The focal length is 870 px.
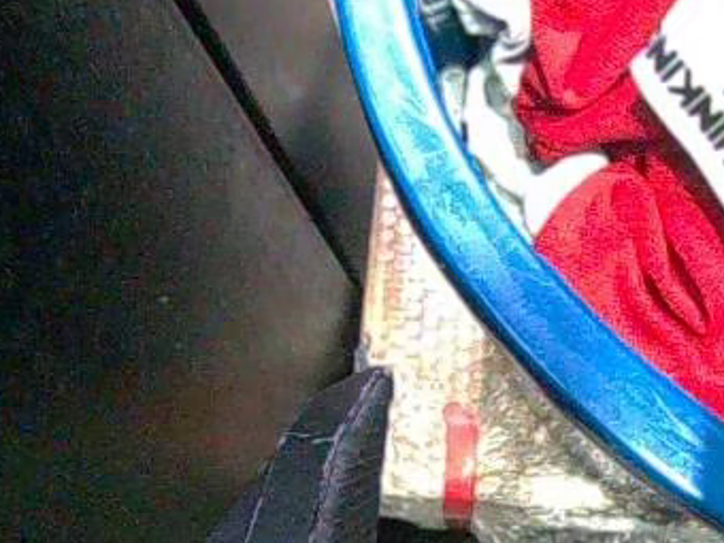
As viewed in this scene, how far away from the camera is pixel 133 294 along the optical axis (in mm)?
250

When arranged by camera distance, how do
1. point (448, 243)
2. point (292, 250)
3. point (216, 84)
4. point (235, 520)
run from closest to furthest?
point (235, 520) → point (448, 243) → point (216, 84) → point (292, 250)

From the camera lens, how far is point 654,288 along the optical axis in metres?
0.22

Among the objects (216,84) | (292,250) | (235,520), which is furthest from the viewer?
(292,250)

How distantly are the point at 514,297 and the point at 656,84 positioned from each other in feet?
0.33

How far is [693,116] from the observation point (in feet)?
0.69

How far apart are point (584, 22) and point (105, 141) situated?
13.3cm

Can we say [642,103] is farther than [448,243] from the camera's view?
Yes

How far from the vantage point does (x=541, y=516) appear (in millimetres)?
402

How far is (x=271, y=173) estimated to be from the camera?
1.137 ft

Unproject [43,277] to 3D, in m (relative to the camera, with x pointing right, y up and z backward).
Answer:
(-0.071, -0.002, -0.206)

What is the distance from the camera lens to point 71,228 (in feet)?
0.71

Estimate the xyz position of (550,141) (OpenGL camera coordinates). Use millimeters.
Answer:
(56, 38, -254)

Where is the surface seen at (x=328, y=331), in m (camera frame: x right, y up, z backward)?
(-0.016, -0.029, -0.429)

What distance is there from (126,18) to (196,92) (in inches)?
1.75

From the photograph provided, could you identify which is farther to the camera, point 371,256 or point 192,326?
point 371,256

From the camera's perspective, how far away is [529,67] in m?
0.26

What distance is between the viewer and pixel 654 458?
130mm

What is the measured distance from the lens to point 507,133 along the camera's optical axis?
277 mm

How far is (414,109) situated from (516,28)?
0.337ft

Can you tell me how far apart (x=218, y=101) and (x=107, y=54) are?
0.224 feet

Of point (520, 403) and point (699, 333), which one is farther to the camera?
point (520, 403)

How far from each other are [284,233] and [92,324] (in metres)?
0.15
